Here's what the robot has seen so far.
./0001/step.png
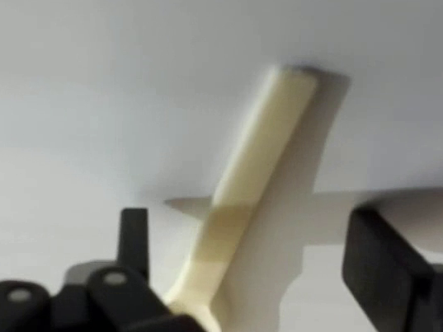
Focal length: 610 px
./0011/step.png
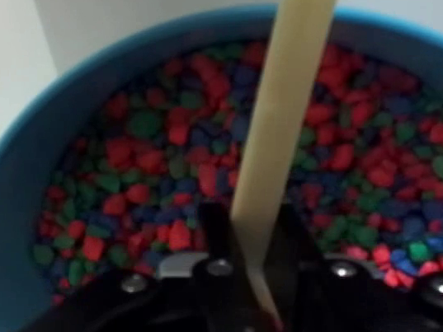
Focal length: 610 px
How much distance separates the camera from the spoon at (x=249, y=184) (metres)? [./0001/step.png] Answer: 0.153m
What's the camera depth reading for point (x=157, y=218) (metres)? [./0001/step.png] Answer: 0.171m
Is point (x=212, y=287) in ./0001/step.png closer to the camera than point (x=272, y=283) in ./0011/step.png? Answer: nope
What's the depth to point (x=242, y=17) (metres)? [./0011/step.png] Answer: 0.136m
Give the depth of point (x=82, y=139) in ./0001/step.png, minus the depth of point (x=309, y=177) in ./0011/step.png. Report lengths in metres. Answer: -0.047m
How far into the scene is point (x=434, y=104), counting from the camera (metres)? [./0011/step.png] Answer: 0.174m
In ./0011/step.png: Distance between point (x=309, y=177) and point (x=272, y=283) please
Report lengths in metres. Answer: 0.042m
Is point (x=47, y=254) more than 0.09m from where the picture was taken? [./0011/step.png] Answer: yep
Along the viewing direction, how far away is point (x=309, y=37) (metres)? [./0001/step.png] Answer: 0.123m
